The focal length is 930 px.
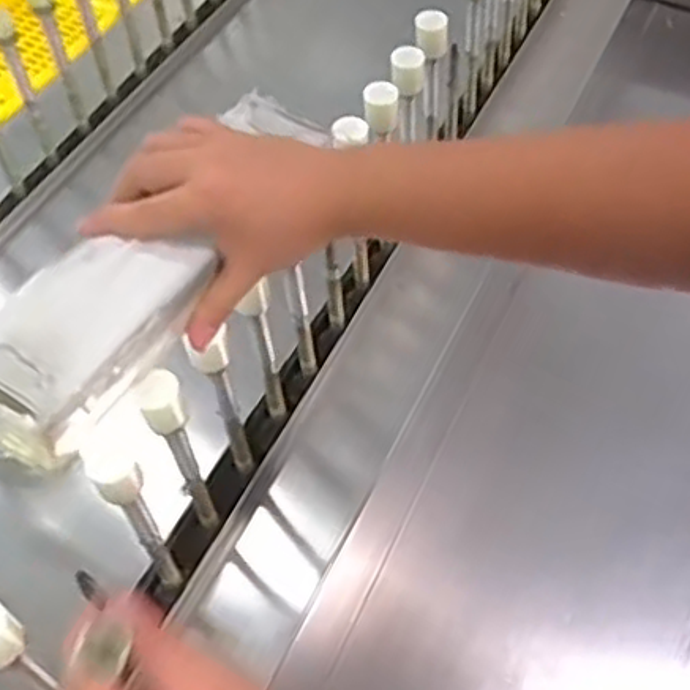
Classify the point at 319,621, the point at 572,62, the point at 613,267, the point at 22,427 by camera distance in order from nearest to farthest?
the point at 22,427, the point at 613,267, the point at 319,621, the point at 572,62

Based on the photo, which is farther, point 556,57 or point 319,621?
point 556,57

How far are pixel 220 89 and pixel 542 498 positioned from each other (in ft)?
1.918

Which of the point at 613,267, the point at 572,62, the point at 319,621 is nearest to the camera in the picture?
the point at 613,267

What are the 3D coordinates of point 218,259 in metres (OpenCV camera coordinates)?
(-0.068, -0.047, 0.510)

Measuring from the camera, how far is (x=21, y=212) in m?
0.898

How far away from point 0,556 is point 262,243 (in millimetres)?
608

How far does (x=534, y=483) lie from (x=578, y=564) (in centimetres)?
8.8

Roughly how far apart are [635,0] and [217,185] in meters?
0.987

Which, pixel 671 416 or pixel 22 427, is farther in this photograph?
pixel 671 416

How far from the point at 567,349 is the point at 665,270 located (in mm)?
456

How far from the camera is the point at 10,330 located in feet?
1.513

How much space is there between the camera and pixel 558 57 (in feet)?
4.411

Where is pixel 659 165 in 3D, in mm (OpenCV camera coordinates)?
(154, -88, 438)

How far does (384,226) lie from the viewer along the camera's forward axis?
499 mm

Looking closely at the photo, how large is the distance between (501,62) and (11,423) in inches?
27.81

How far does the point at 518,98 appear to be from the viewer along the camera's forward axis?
1407 mm

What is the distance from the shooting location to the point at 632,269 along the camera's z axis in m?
0.475

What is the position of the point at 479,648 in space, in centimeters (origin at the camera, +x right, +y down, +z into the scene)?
(13.0, 28.6, 91.2)

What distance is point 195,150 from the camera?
48.6 cm

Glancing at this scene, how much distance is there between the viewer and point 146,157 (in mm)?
509

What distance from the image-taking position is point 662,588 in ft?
3.023

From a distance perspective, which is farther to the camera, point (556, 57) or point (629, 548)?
point (556, 57)
